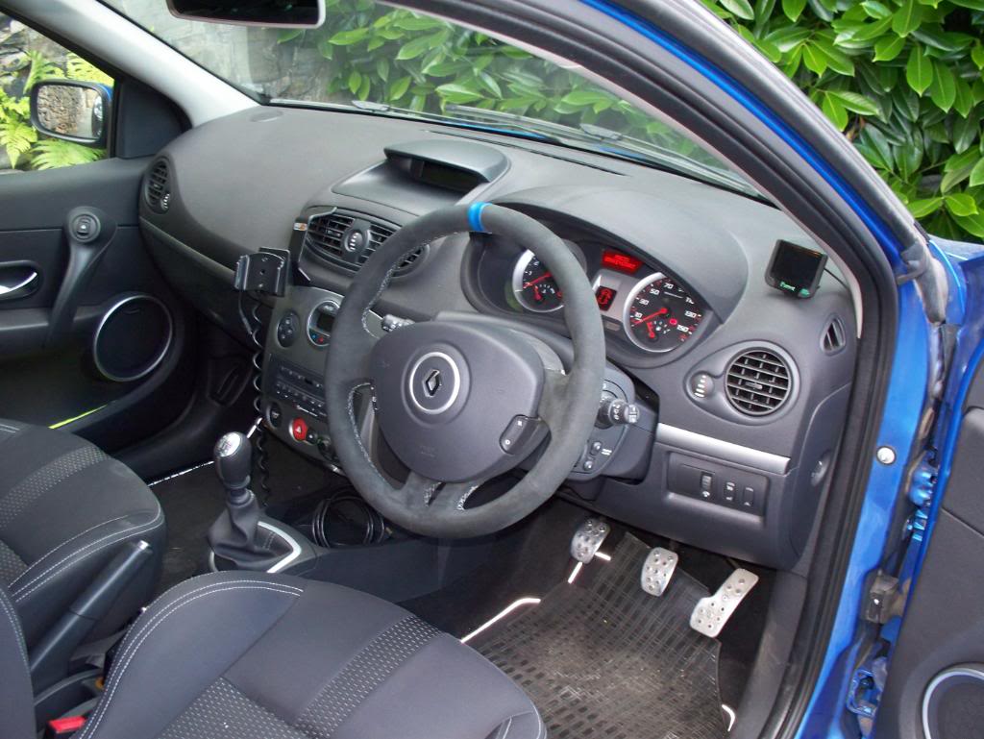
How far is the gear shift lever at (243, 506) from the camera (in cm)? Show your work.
Edge pixels: (220, 437), (268, 570)
Physical size ≈ 19.6 cm
Size in the image = √((268 - 220)² + (570 - 437)²) = 141 px
Focal length ≈ 1020 px
Depth = focal length × physical size / size in the image = 1020 × 19.6 / 141 = 141.8 cm
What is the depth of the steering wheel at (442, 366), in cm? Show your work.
Edge pixels: (472, 202), (472, 537)
Physical size ≈ 37.1 cm
Size in the image = 537 - 202 = 335 px
Depth = focal length × physical size / size in the image = 1020 × 37.1 / 335 = 113.0 cm
